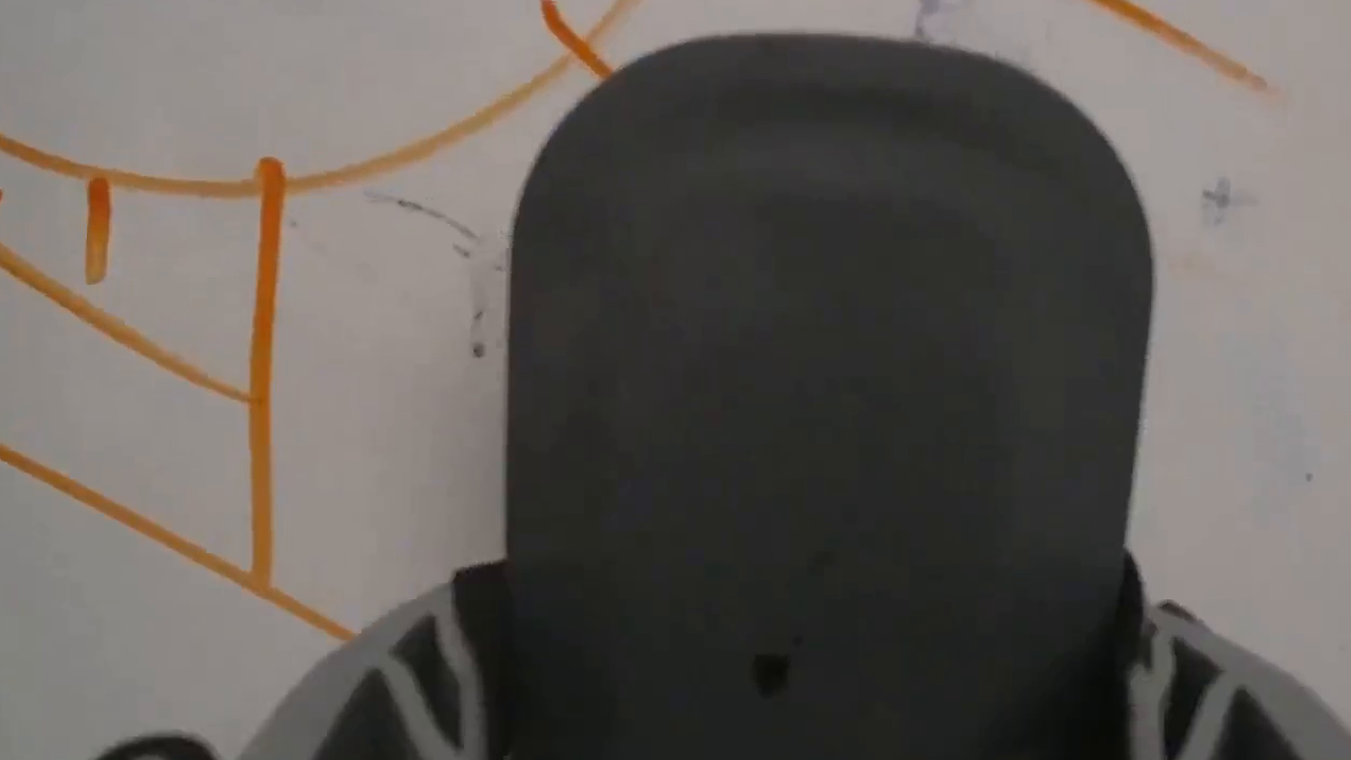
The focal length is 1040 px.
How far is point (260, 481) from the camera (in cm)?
12.6
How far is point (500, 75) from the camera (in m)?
0.12
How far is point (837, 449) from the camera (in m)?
0.09
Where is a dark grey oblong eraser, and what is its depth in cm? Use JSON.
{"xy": [828, 284], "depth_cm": 9.1}
